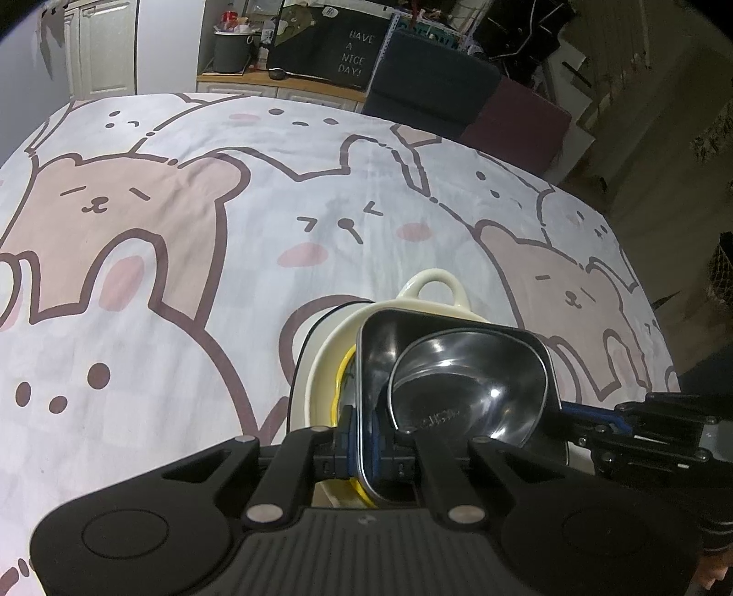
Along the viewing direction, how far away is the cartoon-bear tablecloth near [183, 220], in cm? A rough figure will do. ~30 cm.
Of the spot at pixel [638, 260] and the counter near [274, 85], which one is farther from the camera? The spot at pixel [638, 260].
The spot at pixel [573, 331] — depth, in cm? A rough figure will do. ~40 cm.
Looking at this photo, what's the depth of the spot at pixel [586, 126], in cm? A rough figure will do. ~173 cm.
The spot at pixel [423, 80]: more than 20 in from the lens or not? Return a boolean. True
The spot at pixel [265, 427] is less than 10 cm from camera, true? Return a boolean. False
